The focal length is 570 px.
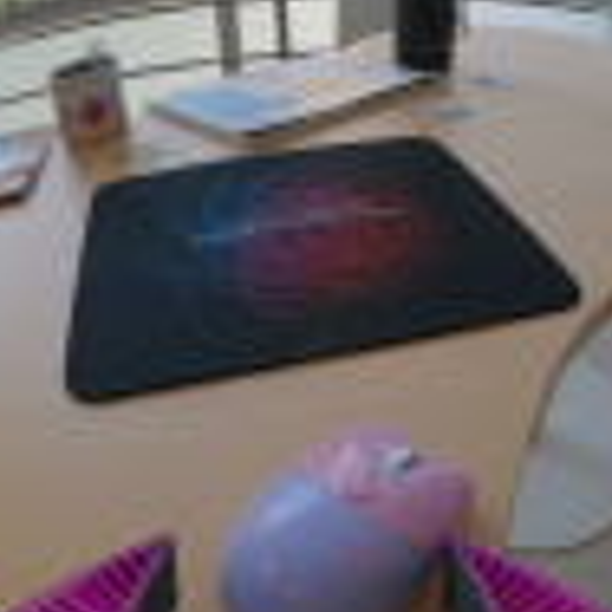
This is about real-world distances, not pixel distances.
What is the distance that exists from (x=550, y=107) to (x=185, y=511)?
22.96 inches

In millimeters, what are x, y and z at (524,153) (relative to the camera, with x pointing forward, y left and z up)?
(476, -196, 140)

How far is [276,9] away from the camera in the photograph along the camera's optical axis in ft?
5.419

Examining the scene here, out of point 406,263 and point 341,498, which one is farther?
point 406,263

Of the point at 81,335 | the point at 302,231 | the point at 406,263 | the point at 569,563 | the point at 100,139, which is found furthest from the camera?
the point at 569,563

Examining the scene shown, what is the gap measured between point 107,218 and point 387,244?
0.207 meters

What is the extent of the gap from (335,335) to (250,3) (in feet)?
5.582

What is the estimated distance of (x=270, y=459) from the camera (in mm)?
237

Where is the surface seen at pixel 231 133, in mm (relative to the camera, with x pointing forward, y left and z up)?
(504, 68, 159)

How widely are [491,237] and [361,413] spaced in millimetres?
171

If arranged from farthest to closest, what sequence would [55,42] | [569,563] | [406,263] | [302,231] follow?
[55,42], [569,563], [302,231], [406,263]

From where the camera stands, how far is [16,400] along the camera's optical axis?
0.883ft

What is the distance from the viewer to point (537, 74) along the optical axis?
0.698m

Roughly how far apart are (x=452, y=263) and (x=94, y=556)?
254mm

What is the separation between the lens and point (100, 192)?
441mm

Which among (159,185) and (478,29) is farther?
(478,29)

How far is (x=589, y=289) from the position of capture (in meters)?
0.319

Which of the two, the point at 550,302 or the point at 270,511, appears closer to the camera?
the point at 270,511

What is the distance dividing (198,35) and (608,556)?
6.058ft

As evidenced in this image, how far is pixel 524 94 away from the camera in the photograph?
2.026 feet

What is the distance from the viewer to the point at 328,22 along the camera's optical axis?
171.4 centimetres

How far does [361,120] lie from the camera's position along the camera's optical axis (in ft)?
1.763

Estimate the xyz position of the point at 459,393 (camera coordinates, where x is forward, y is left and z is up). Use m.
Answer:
(0.261, -0.072, -0.041)
